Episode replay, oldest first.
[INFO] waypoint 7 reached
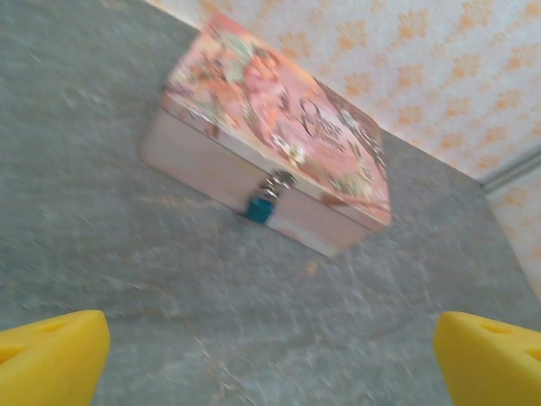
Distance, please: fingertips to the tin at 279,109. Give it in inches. About 10.5 inches from the tin at 279,109.
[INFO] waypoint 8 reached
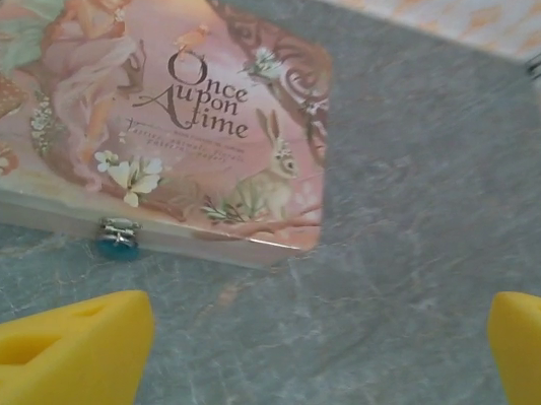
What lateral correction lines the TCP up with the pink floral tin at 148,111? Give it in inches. Around 4.2 inches left.
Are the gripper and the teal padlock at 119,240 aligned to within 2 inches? No
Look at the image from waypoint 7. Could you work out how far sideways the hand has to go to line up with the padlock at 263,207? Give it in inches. 0.3 inches left or so.
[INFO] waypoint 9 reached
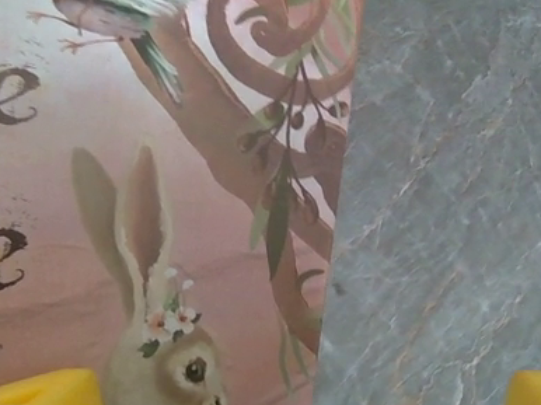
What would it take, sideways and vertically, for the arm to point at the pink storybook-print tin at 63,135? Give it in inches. 1.7 inches left and 1.5 inches up should do it.
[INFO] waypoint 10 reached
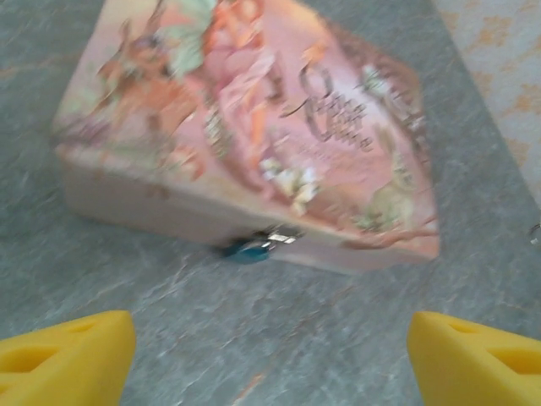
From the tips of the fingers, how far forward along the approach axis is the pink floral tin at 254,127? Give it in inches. Approximately 4.8 inches.
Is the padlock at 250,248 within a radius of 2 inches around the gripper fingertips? No
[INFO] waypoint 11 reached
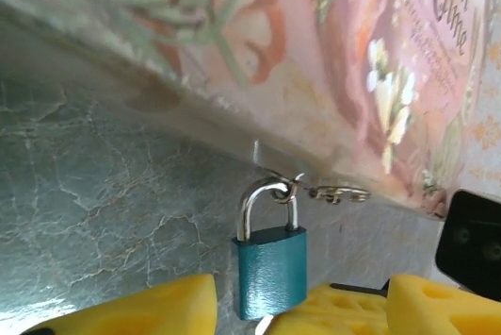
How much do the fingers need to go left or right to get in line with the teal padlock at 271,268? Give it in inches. 0.4 inches left, more or less.
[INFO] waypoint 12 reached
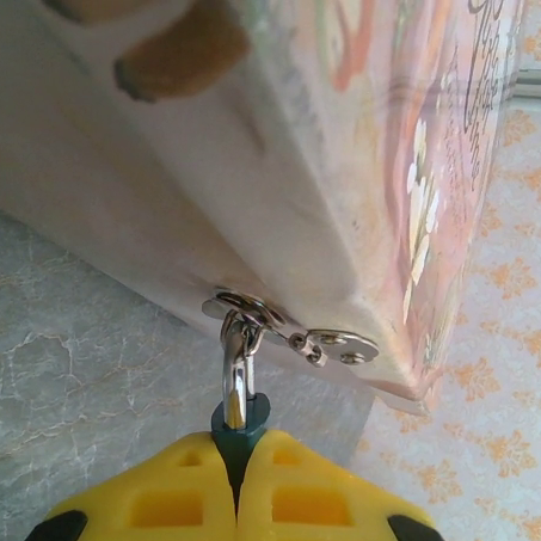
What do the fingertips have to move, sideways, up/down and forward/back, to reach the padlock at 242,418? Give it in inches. It needs 0.0 inches right, 0.4 inches up and 0.0 inches forward.
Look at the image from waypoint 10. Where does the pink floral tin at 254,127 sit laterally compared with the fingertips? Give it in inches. Approximately 0.4 inches left.
